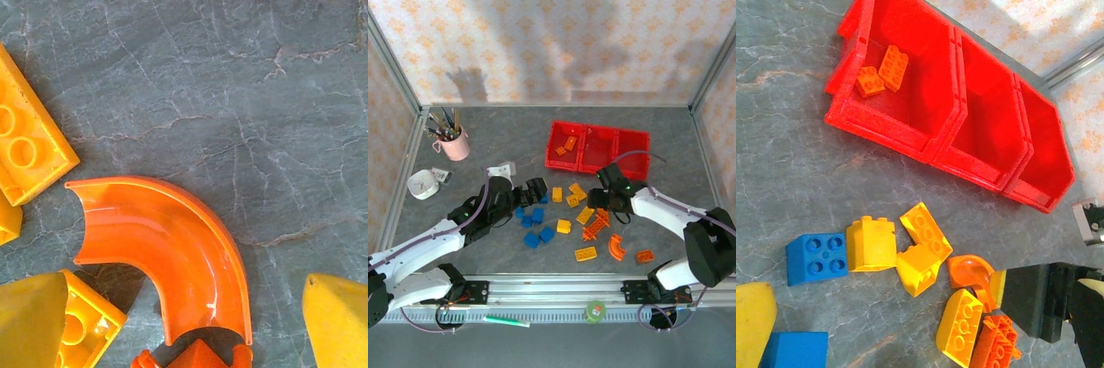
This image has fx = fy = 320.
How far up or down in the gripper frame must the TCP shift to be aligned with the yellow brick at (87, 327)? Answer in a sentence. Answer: In tool coordinates, the vertical delta from the gripper's pointing axis to the yellow brick at (87, 327) is 3.3 centimetres down.
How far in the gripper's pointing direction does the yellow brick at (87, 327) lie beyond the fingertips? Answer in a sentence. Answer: The axial distance from the jaws to the yellow brick at (87, 327) is 1.3 centimetres.
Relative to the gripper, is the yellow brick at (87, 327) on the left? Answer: yes
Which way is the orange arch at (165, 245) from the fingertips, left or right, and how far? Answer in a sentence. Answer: The left-right offset of the orange arch at (165, 245) with respect to the end effector is 0.8 centimetres to the left.
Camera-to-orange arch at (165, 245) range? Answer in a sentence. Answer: Along the camera's viewing axis, the orange arch at (165, 245) is 12.5 centimetres out.
